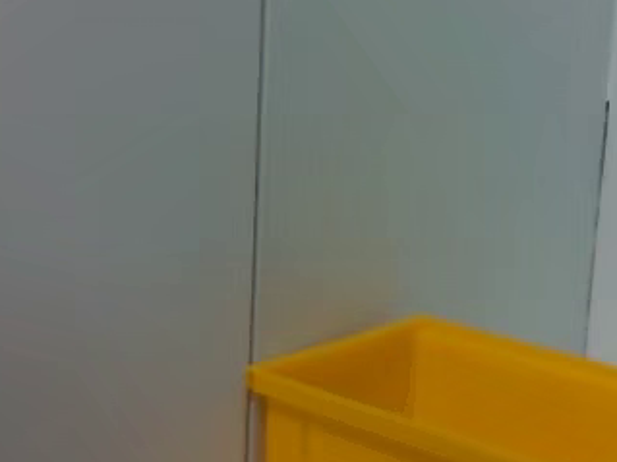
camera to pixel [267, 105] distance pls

0.520 metres

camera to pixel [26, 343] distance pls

0.432 metres

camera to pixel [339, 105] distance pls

0.565 metres

